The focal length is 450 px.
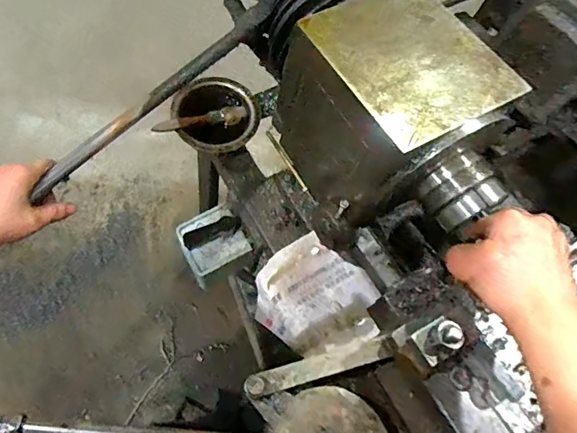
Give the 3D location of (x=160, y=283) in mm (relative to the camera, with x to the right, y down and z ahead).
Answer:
(-380, 191, 1314)

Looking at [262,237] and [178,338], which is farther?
[178,338]

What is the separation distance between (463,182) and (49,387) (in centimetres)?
117.2

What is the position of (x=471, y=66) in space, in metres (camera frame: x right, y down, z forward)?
(0.171, -0.145, 0.436)

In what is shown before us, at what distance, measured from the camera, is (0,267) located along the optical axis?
48.93 inches

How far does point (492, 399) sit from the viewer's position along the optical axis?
0.42 m

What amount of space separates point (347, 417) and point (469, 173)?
24.3 cm

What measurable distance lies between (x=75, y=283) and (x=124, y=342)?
23.7cm

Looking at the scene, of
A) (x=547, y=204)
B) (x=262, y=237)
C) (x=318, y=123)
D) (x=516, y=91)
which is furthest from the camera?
(x=547, y=204)

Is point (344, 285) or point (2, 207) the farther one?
point (344, 285)

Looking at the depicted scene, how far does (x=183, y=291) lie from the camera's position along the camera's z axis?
1.32 metres

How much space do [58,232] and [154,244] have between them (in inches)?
11.82

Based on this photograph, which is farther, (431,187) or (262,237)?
(262,237)

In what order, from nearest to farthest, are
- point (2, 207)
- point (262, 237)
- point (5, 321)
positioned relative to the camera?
point (2, 207) → point (262, 237) → point (5, 321)

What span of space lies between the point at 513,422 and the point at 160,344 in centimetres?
101.3

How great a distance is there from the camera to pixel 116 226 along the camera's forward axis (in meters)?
1.37

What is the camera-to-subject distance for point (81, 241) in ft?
4.37

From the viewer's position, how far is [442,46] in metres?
0.44

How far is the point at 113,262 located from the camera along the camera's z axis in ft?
4.39

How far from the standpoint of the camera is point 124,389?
3.927ft

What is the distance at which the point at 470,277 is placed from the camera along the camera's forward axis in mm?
394

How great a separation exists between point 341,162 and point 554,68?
30.8 centimetres

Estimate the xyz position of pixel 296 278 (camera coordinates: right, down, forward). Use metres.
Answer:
(0.006, 0.081, 0.640)
